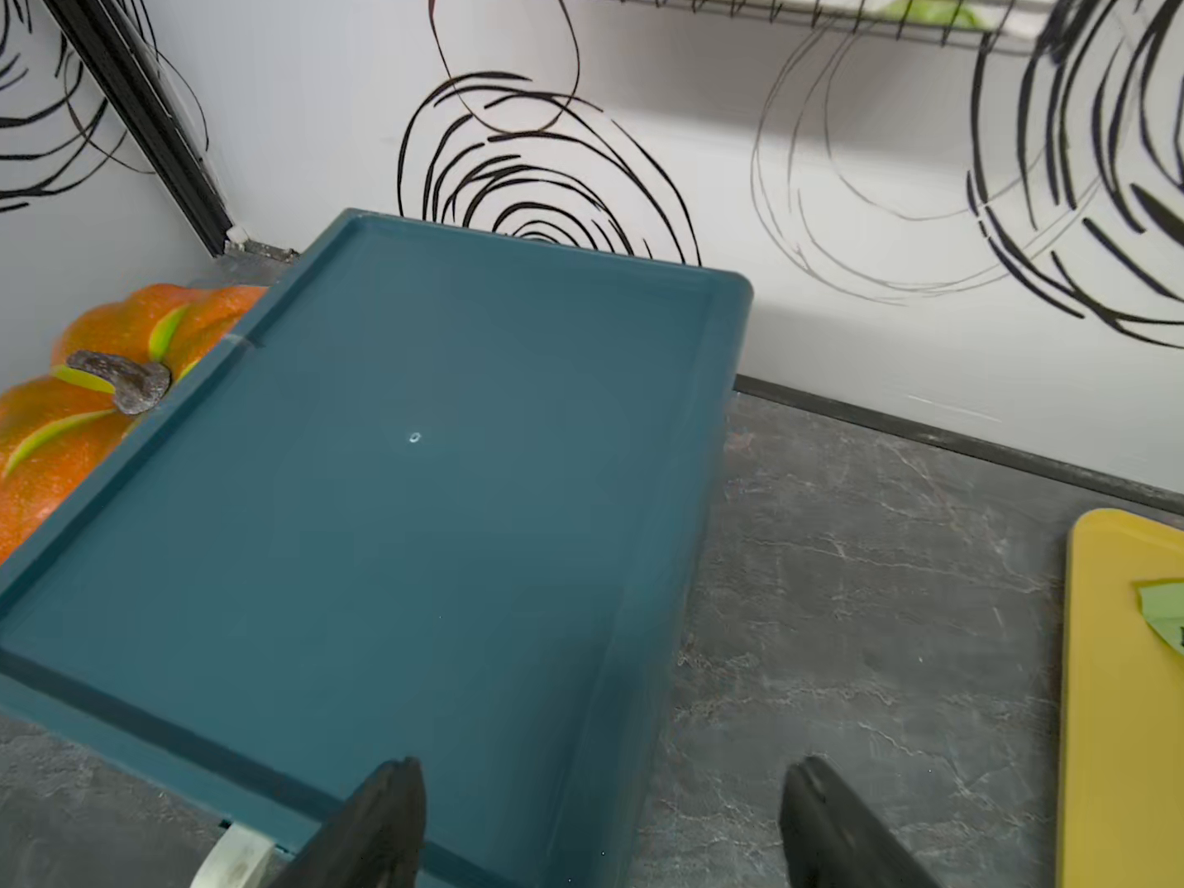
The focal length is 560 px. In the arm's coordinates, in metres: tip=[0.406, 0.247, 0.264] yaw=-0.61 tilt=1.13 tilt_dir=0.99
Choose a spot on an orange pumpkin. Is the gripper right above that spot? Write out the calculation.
Orange pumpkin: at (58, 422)
Going straight down, the gripper lands at: (613, 814)
Offset right in the image ≈ -0.326 m
Offset up in the image ≈ 0.199 m
Image right, in the arm's axes = (cos(yaw), sin(yaw)) = (cos(-0.61), sin(-0.61)) = (0.820, -0.573)
Image up, in the arm's axes = (-sin(yaw), cos(yaw)) = (0.573, 0.820)
Move = offset right · image right + offset up · image up = -0.326 · (0.820, -0.573) + 0.199 · (0.573, 0.820) = (-0.153, 0.350) m
Target = tip + move = (0.406, 0.247) + (-0.153, 0.350) = (0.253, 0.597) m
Length of the move = √((-0.153)² + 0.350²) = 0.382 m
Lined up (within 0.02 m)? 0.382 ≥ 0.02, so no
